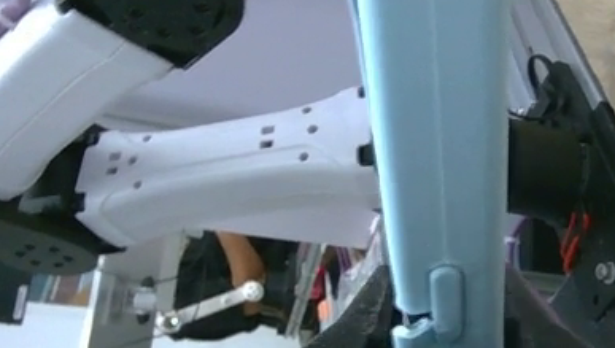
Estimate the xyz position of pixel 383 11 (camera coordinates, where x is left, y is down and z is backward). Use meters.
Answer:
(-0.007, -0.015, -0.064)

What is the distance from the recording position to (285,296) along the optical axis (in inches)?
68.93

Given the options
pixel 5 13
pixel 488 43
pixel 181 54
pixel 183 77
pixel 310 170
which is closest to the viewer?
pixel 488 43

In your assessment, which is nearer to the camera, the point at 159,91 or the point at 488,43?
the point at 488,43

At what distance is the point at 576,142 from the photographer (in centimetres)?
43.3

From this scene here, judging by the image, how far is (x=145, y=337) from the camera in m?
1.311

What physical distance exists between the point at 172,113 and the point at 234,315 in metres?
1.059

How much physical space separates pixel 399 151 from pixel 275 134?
0.363 meters

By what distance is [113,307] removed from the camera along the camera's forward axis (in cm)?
127.5

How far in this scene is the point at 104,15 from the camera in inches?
12.26

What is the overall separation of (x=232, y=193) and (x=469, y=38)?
15.11 inches

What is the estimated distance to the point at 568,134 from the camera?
1.436ft

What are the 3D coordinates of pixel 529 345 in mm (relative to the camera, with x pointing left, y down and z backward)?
(-31, 24, -92)

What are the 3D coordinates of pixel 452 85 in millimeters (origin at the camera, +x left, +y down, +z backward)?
(-14, -9, -67)

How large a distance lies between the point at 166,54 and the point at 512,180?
21.6 cm

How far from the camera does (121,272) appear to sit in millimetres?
1271

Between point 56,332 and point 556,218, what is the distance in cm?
282.5

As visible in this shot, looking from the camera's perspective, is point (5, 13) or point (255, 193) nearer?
point (5, 13)

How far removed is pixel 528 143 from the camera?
0.422 meters

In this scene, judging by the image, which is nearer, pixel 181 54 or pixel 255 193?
pixel 181 54

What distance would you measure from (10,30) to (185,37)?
104mm

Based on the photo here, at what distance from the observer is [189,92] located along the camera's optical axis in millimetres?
760

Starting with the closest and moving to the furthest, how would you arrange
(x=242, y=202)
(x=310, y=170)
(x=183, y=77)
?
(x=310, y=170) < (x=242, y=202) < (x=183, y=77)
